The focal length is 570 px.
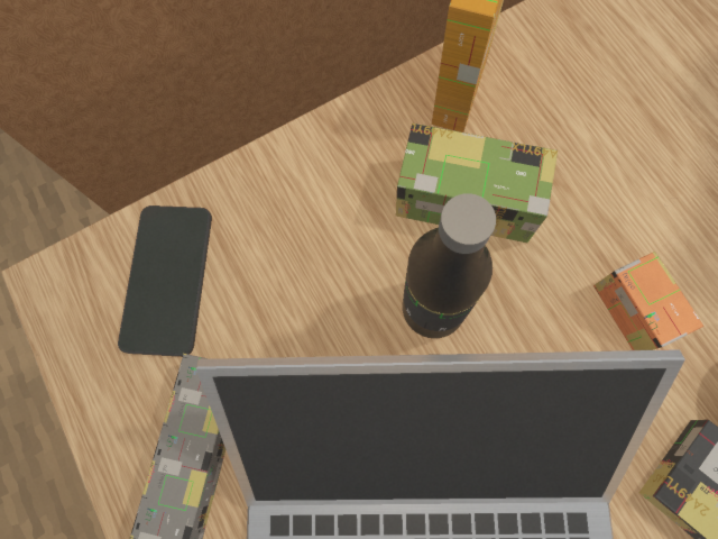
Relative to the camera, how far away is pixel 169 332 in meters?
0.53

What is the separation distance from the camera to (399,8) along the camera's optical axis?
1031mm

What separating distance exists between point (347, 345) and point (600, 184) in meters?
0.30

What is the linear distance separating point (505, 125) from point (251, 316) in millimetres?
321

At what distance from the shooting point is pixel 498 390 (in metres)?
0.37

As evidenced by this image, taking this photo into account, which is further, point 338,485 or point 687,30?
point 687,30

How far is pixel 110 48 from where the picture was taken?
2.576 feet

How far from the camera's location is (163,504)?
460 mm

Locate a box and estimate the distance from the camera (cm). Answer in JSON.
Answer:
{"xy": [463, 60], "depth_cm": 47.7}

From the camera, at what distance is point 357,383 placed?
0.37 meters

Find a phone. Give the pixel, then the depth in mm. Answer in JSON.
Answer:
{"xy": [165, 281], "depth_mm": 547}

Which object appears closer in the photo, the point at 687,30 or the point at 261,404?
the point at 261,404

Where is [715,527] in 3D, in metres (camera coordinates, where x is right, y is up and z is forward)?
(0.280, -0.203, 0.448)

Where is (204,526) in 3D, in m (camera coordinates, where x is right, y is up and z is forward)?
(-0.132, -0.220, 0.488)

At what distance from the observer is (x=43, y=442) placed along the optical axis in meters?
1.40

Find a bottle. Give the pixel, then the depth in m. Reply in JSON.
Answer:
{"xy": [449, 267], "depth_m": 0.357}

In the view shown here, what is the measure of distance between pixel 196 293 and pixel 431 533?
0.980ft

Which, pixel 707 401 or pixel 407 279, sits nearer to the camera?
pixel 407 279

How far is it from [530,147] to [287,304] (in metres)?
0.26

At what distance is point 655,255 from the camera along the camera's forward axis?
486mm
